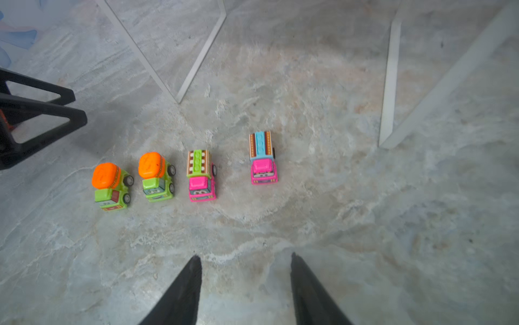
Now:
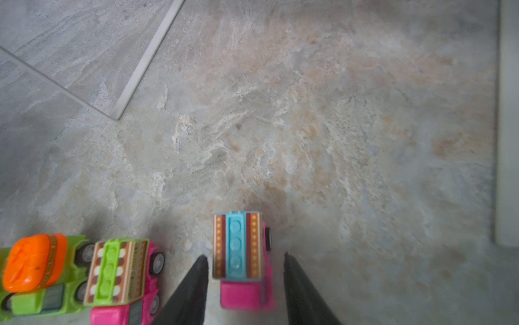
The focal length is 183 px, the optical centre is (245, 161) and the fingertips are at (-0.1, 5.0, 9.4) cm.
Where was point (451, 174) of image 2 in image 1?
[362, 120]
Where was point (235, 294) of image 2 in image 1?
[260, 163]
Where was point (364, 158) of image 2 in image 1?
[321, 115]
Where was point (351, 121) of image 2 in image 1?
[315, 99]
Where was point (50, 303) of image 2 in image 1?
[161, 185]
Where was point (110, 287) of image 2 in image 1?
[199, 167]
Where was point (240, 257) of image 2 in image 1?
[262, 148]
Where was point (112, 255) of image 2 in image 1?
[198, 155]
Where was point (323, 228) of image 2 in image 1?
[301, 148]
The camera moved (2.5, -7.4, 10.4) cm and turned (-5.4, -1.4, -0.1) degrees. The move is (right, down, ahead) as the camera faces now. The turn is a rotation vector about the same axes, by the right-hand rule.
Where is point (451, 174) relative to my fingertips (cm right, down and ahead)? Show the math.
Match in image 1: (362, 120)
Lens distortion: small
With the camera's turn undone = (362, 120) rotated by (5.4, 1.4, 0.1) degrees = (372, 101)
Parallax in x = 372 - 451 = -79 px
Pixels from centre = 372 - 245 = 127 px
Depth = (focal length * move right - pixels from centre * move ahead) / parallax = (183 * 2.5 - 127 * 10.4) / (-79) = (457.5 - 1320.8) / (-79) = -863.3 / (-79) = 10.9 cm
Right of the camera = (x - centre x) * depth / focal length = (451 - 245) * 10.9 / 183 = 12.3 cm
Down from the camera = (y - centre y) * depth / focal length = (174 - 161) * 10.9 / 183 = 0.8 cm
Offset = (right, down, depth) - fingertips = (12.3, 0.8, 10.9) - (-0.1, 5.0, 9.4) = (12.4, -4.2, 1.5) cm
Would closing now pinch that exact spot? no
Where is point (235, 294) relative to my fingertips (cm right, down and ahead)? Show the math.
Match in image 1: (260, 163)
Lens distortion: small
With the camera's turn undone = (260, 163) rotated by (5.4, 1.4, 0.1) degrees = (265, 146)
Parallax in y = 146 - 294 = -148 px
Pixels from centre = 146 - 161 = -15 px
Depth = (focal length * move down - pixels from centre * move ahead) / parallax = (183 * (-7.4) - (-15) * 10.4) / (-148) = (-1354.2 - (-156)) / (-148) = -1198.2 / (-148) = 8.1 cm
Right of the camera: about -0.4 cm
Down from the camera: about 5.5 cm
Offset = (right, down, depth) - fingertips = (-0.4, 5.5, 8.1) - (-0.1, 5.0, 9.4) = (-0.3, 0.5, -1.3) cm
Would closing now pinch that exact spot? yes
